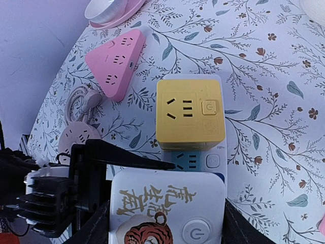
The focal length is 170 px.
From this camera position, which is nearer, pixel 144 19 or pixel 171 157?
pixel 171 157

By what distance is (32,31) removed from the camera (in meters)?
0.377

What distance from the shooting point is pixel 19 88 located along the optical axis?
0.431m

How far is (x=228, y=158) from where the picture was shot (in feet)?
0.741

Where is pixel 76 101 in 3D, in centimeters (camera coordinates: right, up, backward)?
(-21.3, 4.7, -38.6)

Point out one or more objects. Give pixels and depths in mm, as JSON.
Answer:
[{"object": "white plug", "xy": [167, 204], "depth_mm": 76}]

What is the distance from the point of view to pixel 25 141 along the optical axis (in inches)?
19.54

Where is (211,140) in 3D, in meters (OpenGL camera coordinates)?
(0.040, -0.016, -0.137)

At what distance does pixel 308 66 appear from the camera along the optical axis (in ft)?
0.639

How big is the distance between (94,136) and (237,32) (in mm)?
317

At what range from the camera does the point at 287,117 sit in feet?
0.657

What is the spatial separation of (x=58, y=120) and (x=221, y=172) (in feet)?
1.395

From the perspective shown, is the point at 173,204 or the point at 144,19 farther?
the point at 144,19

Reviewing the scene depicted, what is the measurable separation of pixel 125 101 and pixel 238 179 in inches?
9.21

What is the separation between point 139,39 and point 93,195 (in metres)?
0.283

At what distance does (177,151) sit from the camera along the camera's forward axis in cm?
16.6

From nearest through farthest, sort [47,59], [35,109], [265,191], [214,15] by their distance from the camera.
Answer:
[265,191] → [214,15] → [47,59] → [35,109]

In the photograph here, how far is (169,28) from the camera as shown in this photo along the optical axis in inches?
12.44
